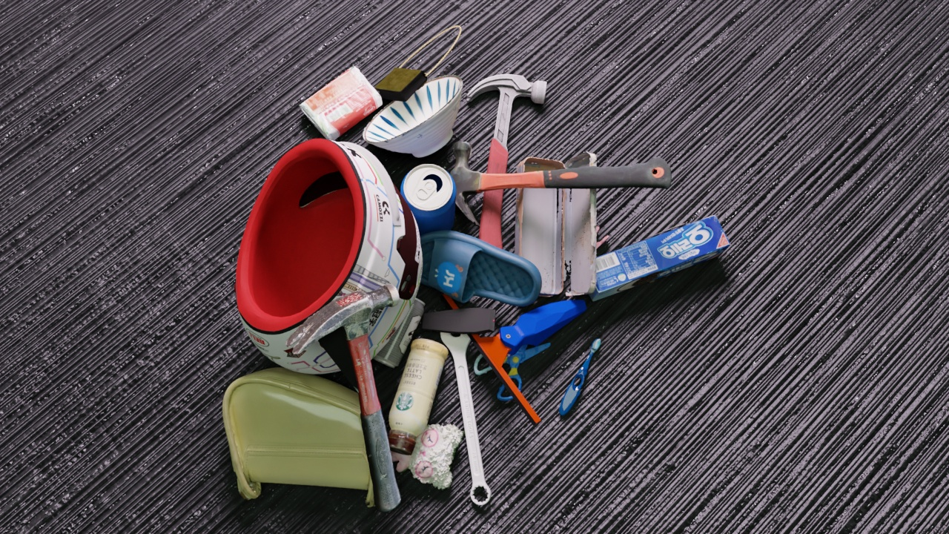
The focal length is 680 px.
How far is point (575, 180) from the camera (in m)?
0.992
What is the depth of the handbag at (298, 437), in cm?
96.9
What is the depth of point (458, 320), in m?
1.012
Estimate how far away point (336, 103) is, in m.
1.089
